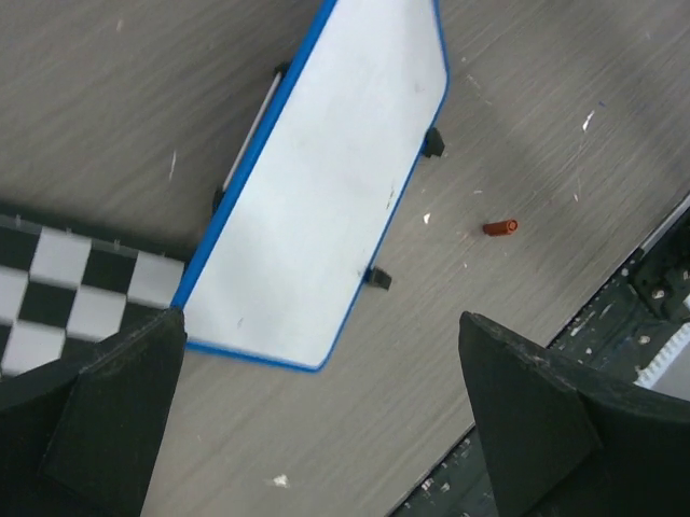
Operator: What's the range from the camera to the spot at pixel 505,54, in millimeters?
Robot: In this image, the depth of the spot at pixel 505,54 is roughly 499 mm.
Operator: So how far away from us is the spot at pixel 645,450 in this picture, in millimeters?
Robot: In this image, the depth of the spot at pixel 645,450 is roughly 63 mm.
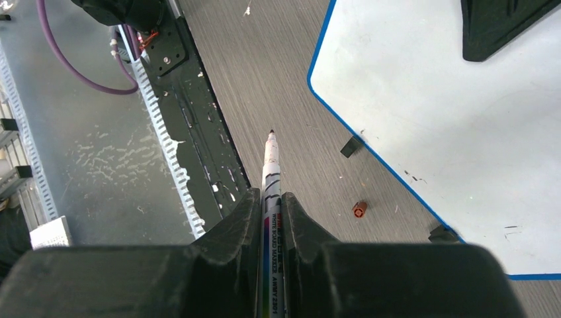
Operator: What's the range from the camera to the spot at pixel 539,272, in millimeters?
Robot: In this image, the depth of the spot at pixel 539,272 is roughly 233 mm.
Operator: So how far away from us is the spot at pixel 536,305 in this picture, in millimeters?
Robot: In this image, the depth of the spot at pixel 536,305 is roughly 300 mm.
